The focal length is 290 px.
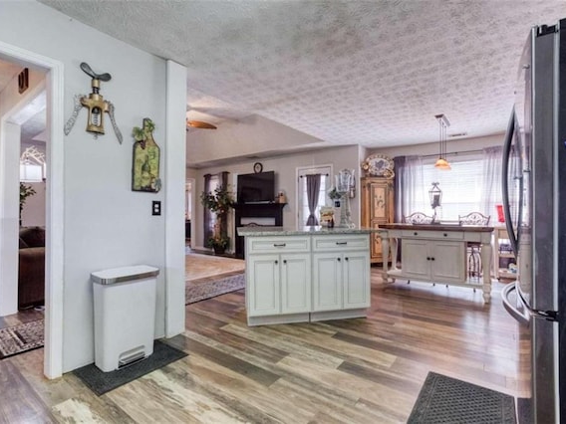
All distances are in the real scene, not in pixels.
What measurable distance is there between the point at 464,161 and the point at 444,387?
4782 millimetres

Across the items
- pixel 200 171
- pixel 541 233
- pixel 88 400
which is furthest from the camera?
pixel 200 171

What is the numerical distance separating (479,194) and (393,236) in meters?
2.34

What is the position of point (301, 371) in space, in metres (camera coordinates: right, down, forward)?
(0.13, 1.09, 1.95)

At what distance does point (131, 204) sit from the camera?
2332 mm

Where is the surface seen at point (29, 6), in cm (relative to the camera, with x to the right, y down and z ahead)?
(-158, -129, 183)

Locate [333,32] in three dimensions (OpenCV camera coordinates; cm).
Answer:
(38, -134, 212)

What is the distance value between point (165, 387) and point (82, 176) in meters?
1.53

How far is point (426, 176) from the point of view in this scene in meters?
5.69

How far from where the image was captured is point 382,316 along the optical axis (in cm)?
299

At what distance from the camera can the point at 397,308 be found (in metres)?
3.23

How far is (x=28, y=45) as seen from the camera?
6.01ft

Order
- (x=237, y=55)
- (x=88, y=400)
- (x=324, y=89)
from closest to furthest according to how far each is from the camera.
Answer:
(x=88, y=400) < (x=237, y=55) < (x=324, y=89)

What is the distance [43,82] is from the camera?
7.56 ft

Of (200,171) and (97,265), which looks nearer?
(97,265)

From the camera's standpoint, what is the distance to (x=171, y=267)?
257cm

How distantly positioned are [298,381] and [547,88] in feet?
6.33

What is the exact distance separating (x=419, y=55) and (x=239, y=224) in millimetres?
6000

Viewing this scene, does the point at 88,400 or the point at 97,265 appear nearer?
the point at 88,400

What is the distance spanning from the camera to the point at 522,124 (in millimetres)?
1107

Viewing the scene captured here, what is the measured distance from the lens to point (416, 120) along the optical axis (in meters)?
4.23

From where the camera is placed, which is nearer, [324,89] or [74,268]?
[74,268]

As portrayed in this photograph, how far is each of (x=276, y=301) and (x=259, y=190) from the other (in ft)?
15.3
